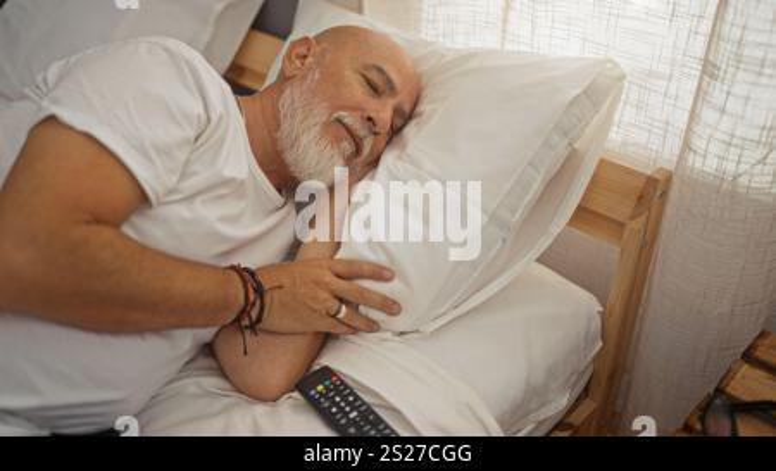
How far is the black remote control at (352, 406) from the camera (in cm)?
94.6
